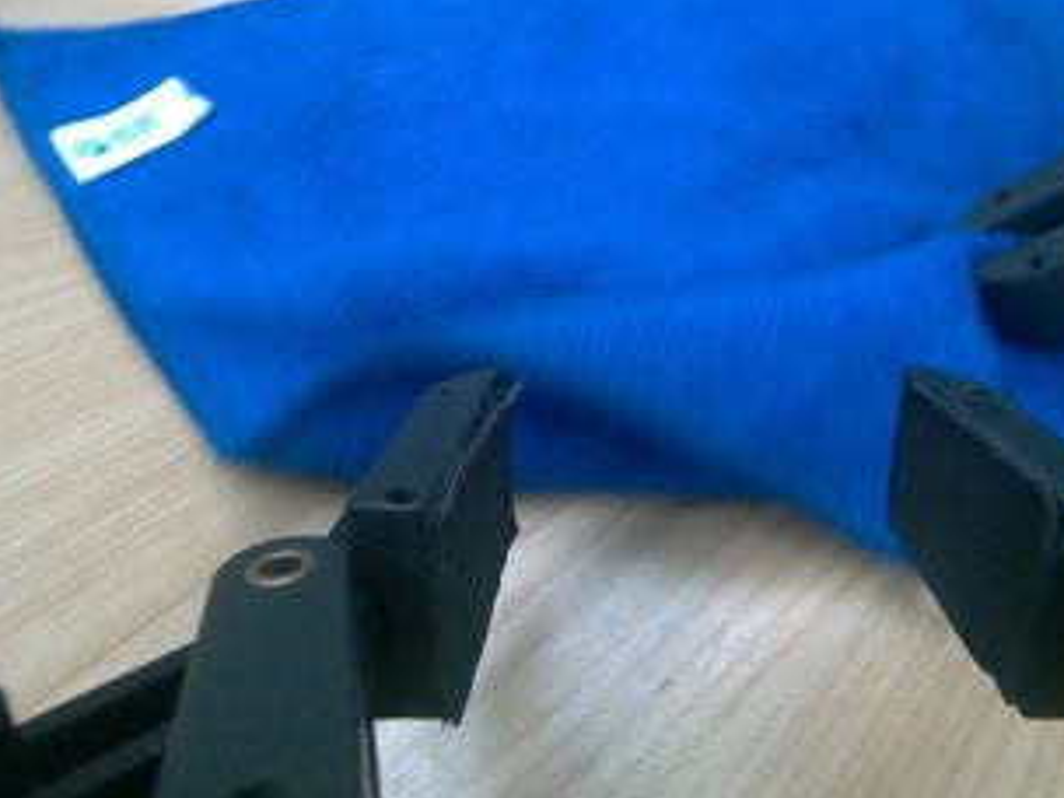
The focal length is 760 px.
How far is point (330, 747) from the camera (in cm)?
4.9
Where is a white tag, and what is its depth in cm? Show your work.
Pixel: (99, 145)
Endpoints: (63, 158), (201, 98)
Apparent size = √((201 - 63)² + (158 - 98)²) = 150 px
Real size ≈ 3.6 cm
Distance = focal length · real size / apparent size = 760 · 3.6 / 150 = 18.2 cm
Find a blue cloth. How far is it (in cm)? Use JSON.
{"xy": [610, 176], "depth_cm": 18.9}
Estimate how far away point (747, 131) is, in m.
0.201
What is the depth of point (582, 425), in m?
0.125
